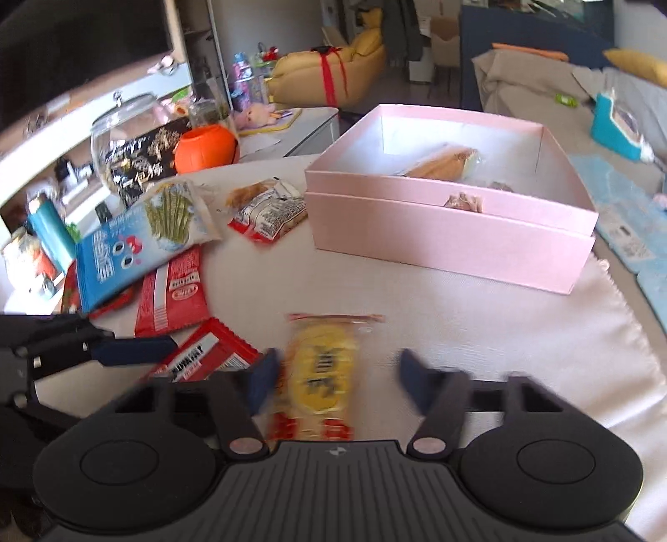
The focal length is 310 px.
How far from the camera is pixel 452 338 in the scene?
0.172 metres

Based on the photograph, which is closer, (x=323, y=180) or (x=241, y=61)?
(x=323, y=180)

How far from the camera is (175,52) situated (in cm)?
163.9

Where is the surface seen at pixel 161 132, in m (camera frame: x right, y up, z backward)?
(-0.433, 0.365, -0.610)

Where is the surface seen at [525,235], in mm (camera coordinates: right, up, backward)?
(115, 28, -166)

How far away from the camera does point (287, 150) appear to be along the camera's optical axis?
756 mm

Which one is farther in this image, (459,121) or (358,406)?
(459,121)

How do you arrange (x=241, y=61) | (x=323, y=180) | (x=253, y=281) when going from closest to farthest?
1. (x=323, y=180)
2. (x=253, y=281)
3. (x=241, y=61)

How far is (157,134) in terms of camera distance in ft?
1.991

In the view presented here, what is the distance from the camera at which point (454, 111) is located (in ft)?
0.955

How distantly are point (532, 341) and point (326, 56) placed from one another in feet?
5.878

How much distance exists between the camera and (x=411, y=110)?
0.308 metres

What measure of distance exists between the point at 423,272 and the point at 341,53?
1774 mm

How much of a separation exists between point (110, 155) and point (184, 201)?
0.562 metres

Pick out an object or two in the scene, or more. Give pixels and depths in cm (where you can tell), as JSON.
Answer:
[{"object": "glass jar", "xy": [125, 142]}, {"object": "yellow cracker packet", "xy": [323, 371], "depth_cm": 14.5}, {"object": "white tablecloth", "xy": [500, 325], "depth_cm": 17.2}]

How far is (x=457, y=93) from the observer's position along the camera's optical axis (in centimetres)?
261.7

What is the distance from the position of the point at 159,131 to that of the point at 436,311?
0.756 meters

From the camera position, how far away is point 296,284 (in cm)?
21.9
